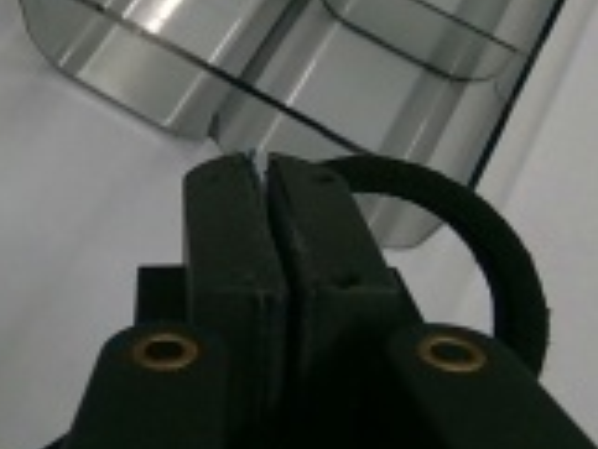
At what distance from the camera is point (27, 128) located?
0.721 feet

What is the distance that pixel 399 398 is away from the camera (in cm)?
7.3

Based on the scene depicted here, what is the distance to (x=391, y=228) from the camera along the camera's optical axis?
0.745 feet

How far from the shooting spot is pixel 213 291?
80 millimetres

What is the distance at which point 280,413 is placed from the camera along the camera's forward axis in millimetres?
84

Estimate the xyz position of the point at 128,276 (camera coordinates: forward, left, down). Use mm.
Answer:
(212, 46, 14)

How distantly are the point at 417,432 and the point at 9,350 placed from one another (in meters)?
0.16

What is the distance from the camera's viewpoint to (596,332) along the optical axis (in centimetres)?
23.5

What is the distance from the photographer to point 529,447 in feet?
0.21

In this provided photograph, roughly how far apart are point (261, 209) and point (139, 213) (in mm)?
127

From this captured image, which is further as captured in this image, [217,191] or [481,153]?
[481,153]

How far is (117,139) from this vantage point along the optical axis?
8.83 inches

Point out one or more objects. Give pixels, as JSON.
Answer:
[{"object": "ring", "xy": [495, 257]}]

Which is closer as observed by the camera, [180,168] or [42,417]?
[42,417]

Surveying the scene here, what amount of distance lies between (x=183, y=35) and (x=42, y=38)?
0.04m

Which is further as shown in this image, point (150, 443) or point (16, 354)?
point (16, 354)

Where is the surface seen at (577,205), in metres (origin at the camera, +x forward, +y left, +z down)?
(0.247, -0.079, -0.006)
